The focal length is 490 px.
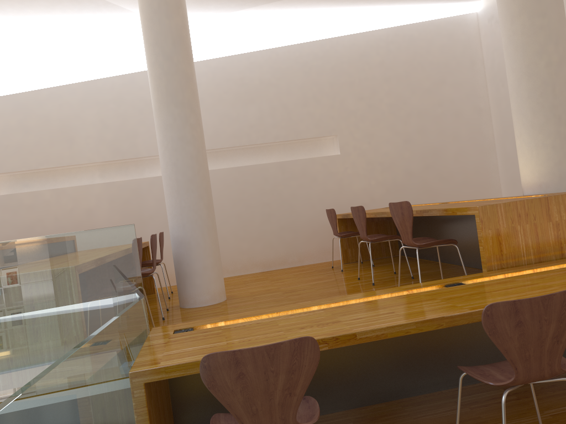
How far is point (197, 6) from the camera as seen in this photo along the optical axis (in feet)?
18.7

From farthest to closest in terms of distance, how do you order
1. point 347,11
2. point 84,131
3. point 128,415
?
1. point 347,11
2. point 84,131
3. point 128,415

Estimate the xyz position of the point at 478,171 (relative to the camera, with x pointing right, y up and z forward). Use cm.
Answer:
(271, 56, 679)

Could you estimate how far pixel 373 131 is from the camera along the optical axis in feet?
21.5

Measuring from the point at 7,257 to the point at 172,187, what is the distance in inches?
79.7

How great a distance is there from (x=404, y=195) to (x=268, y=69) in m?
2.46

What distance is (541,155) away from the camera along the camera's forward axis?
11.4 ft

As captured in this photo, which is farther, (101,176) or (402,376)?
(101,176)

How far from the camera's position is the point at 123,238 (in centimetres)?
251

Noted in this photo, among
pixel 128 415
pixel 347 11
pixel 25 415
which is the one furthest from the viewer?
pixel 347 11

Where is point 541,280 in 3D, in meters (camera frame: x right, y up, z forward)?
(1.25, -0.33, 2.37)

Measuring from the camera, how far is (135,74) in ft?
20.0

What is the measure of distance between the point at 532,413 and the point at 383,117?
4.82 metres

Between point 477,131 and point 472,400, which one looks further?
point 477,131

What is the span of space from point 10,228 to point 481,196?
20.0 feet

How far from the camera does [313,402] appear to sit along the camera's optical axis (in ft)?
5.86

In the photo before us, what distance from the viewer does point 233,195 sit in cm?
626

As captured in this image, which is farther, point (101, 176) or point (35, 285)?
point (101, 176)

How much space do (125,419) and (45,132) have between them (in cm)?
495

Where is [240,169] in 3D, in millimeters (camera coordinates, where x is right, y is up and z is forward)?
(-542, 542, 6281)

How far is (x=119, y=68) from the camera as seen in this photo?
6195mm

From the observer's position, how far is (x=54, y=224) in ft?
19.4

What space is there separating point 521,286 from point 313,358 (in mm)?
1246
